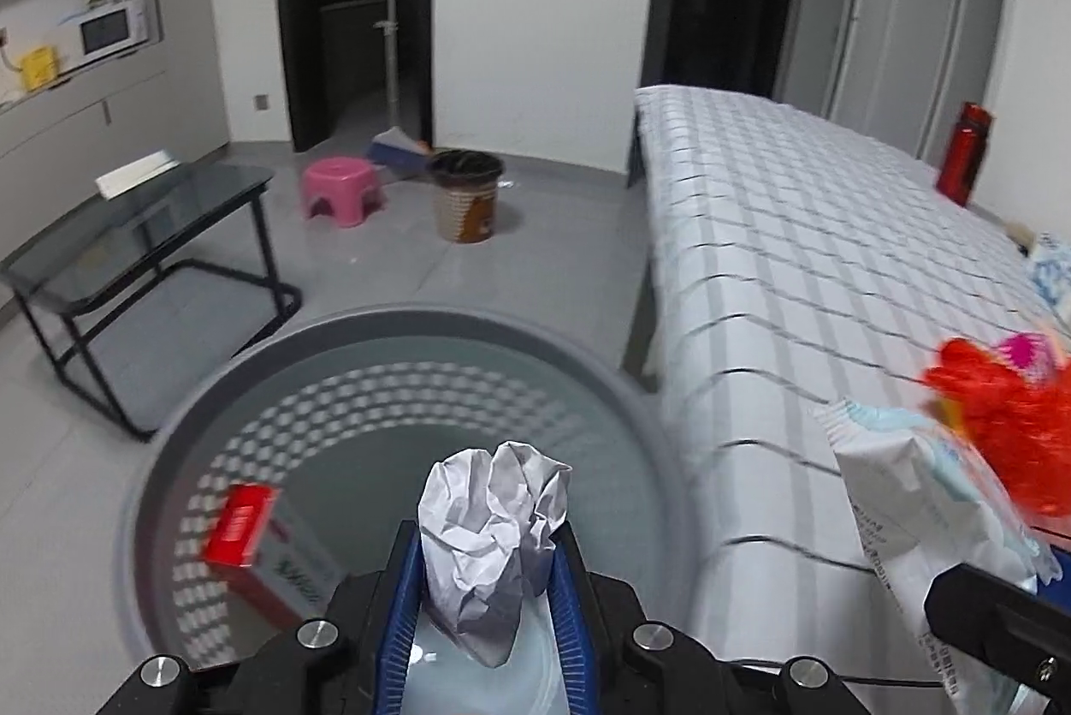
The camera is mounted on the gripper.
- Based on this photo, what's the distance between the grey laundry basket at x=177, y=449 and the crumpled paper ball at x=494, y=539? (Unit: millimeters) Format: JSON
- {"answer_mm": 210}
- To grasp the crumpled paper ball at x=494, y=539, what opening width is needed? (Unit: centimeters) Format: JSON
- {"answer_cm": 2.9}
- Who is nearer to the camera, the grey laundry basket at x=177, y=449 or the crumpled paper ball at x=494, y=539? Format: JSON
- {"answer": "crumpled paper ball"}
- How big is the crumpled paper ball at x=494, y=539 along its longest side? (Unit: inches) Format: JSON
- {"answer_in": 1.8}
